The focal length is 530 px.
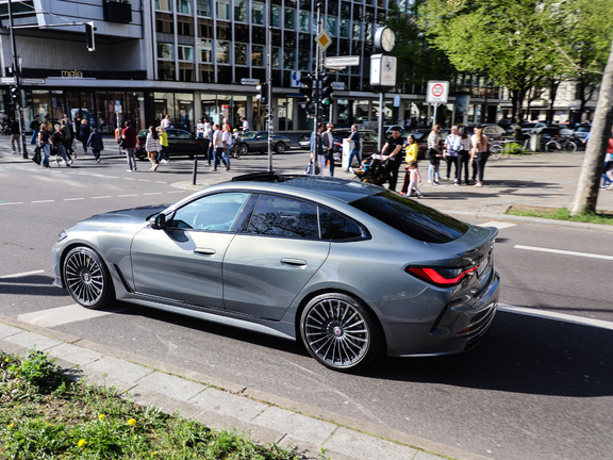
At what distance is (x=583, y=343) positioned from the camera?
4957mm

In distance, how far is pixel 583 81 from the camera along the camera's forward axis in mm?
35589

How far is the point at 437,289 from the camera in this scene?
3915mm

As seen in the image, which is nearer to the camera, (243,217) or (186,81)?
(243,217)

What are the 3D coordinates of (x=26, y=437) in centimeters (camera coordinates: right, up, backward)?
(-165, -122, -307)

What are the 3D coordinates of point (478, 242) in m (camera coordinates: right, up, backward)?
(1.43, -0.10, -4.41)

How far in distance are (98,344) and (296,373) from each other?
1.72m

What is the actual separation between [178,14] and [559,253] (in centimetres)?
4095

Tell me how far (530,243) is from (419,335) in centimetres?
610

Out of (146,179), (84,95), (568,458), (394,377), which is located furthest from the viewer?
(84,95)

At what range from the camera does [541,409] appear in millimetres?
3827

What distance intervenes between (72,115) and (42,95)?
8.66 ft

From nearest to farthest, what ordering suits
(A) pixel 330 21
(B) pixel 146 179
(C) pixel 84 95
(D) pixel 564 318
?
(D) pixel 564 318 < (B) pixel 146 179 < (C) pixel 84 95 < (A) pixel 330 21

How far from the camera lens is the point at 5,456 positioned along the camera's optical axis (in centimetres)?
295

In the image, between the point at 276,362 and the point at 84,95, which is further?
the point at 84,95

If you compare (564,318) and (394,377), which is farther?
(564,318)

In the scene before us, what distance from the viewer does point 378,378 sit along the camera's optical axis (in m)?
4.28

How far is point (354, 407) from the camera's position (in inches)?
151

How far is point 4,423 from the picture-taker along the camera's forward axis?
3.28 meters

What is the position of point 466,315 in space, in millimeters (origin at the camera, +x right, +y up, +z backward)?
(1217, -651, -4024)

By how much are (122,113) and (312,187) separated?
41.6 meters

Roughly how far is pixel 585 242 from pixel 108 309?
8075 millimetres

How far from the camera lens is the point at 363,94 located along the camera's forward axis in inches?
2204
